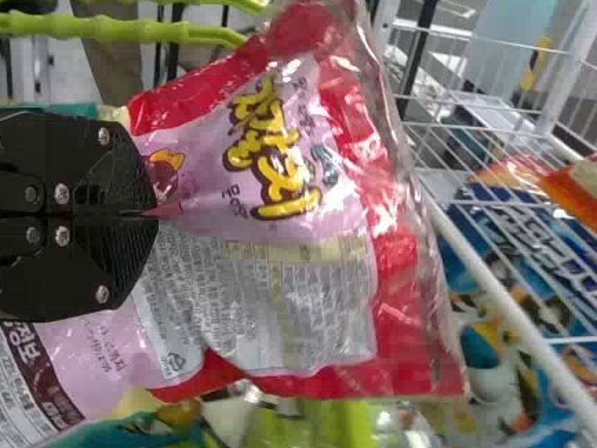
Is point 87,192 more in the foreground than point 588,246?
yes

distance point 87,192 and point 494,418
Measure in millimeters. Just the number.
480

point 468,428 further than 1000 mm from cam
no

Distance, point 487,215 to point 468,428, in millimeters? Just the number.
218

